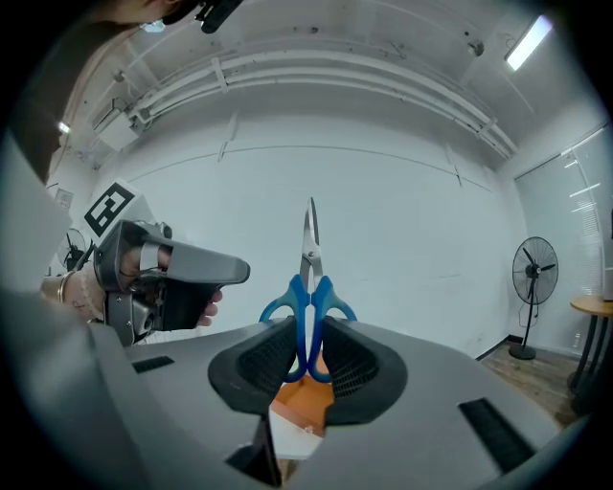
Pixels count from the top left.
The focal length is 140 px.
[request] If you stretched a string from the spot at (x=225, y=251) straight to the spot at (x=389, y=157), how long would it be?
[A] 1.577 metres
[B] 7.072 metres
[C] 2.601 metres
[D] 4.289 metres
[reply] A
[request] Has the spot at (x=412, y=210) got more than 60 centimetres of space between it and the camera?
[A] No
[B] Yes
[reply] B
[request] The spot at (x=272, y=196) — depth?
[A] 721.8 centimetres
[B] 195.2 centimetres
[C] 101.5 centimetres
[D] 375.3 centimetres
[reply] C
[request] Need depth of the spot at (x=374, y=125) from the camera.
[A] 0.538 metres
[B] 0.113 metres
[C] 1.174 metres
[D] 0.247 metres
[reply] C
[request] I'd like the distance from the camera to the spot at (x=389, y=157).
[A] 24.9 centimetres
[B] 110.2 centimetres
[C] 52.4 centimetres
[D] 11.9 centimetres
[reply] B
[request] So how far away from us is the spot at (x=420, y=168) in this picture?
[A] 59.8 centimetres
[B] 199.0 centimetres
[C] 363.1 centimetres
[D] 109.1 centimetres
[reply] D
